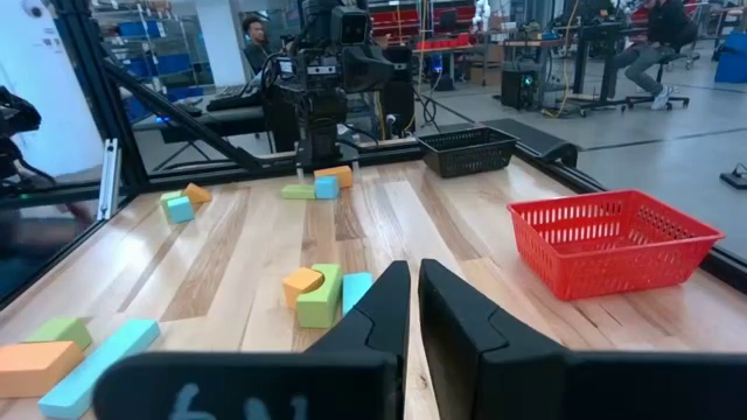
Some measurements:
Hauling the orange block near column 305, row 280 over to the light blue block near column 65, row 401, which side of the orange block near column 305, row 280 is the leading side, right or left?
left
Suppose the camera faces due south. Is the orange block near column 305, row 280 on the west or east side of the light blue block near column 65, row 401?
west
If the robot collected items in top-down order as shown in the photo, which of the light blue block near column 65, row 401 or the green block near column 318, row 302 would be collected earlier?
the green block
